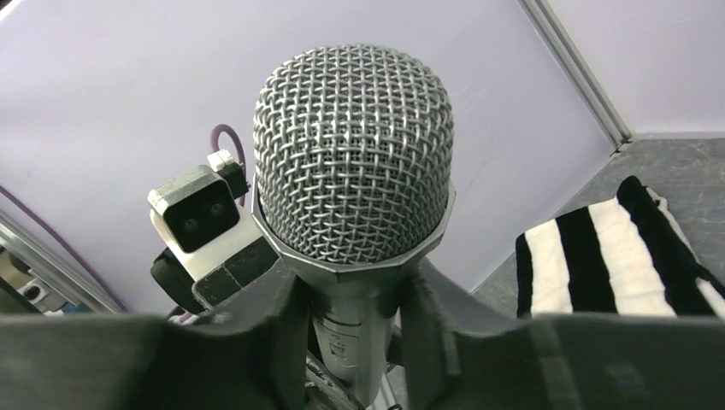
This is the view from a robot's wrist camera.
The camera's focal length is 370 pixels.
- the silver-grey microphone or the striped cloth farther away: the striped cloth
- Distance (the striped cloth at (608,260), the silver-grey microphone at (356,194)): 0.592 meters
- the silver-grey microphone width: 0.047 meters
